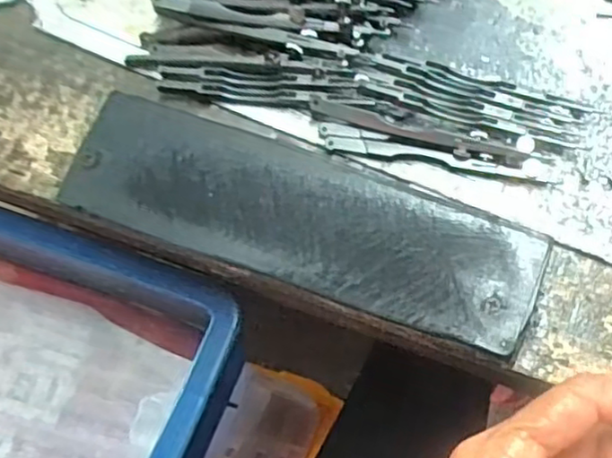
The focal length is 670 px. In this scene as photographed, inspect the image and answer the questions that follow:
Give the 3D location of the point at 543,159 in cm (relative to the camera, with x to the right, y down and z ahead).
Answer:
(10.9, -3.2, 29.6)

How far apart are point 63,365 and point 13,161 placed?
130 millimetres

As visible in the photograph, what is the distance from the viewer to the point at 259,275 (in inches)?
11.90

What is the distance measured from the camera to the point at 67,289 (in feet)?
1.457

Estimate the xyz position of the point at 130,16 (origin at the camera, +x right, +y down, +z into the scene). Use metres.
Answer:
(-0.079, -0.101, 0.368)

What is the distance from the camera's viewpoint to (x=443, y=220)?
0.286 m

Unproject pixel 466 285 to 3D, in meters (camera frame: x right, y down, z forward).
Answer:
(0.068, 0.024, 0.274)

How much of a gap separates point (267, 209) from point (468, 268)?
91mm

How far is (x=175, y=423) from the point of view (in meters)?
0.331

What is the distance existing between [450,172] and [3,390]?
0.954ft

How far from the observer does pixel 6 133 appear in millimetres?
358

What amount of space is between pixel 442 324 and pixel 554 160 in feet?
0.311

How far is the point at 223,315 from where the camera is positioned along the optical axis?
0.341 meters

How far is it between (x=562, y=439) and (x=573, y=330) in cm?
9.7

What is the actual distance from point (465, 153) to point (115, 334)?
0.777 ft

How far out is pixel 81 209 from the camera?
1.071 feet

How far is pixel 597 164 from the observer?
291mm

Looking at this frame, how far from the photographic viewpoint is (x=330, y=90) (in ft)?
1.070
